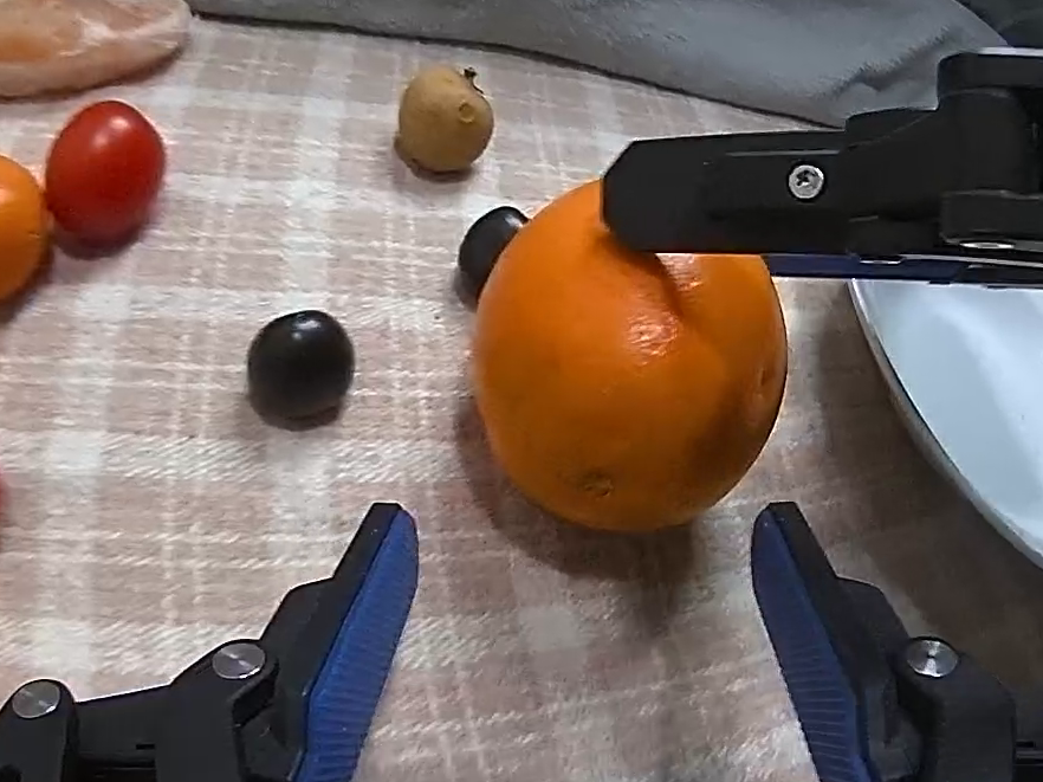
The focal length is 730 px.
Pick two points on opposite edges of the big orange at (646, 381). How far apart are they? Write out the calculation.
True span ≈ 5.8 cm
Endpoints: (479, 301), (765, 438)
Apparent span = √((765 − 479)² + (438 − 301)²) = 317 px
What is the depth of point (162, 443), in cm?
12.9
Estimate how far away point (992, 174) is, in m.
0.06
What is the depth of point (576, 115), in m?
0.25
